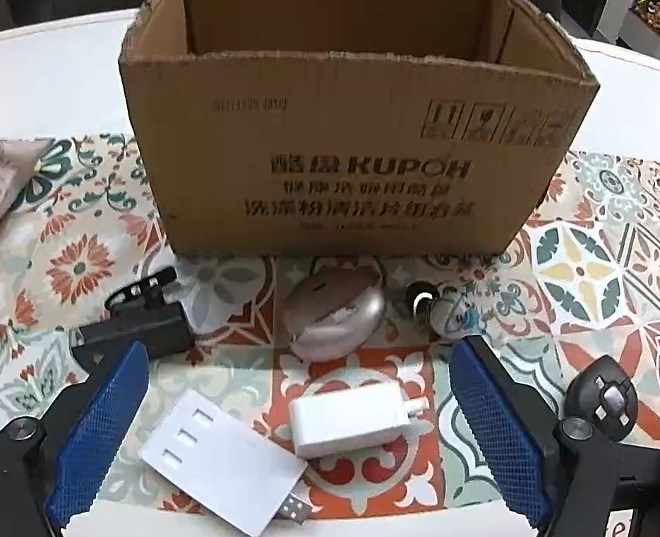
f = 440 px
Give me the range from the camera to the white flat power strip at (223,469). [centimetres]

19.4 centimetres.

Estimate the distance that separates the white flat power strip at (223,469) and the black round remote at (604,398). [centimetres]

~21.6 centimetres

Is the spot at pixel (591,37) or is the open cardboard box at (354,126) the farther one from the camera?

The spot at pixel (591,37) is further.

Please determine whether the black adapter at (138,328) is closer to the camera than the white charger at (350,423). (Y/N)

N

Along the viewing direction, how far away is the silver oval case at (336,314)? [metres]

That's 0.231 metres.

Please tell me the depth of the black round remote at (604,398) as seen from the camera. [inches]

It's about 8.4 inches away.

